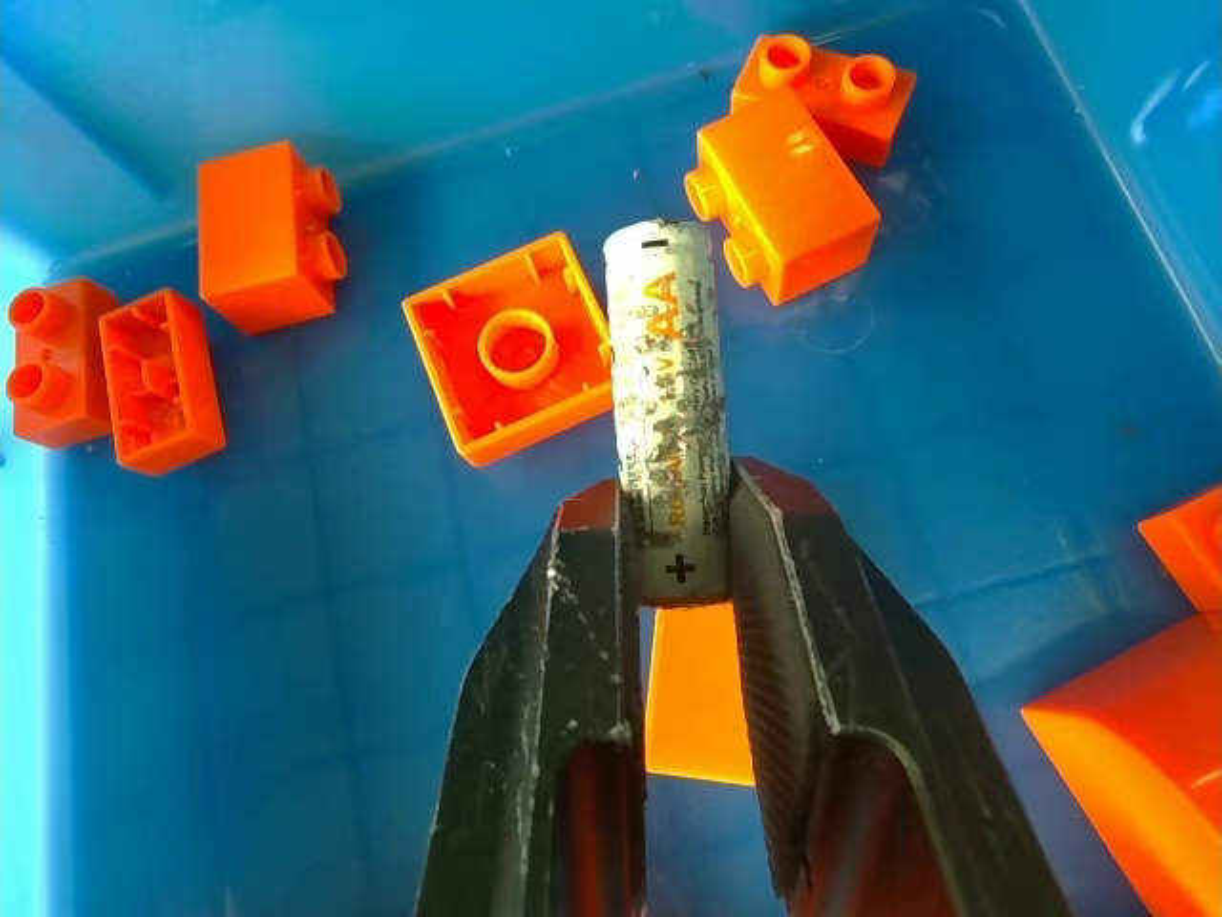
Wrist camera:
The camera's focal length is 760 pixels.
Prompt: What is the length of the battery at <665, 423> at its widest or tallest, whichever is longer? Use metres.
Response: 0.048m

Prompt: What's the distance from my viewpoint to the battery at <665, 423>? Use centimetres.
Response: 9.4cm

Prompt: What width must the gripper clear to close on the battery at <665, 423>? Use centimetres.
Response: 1.4cm

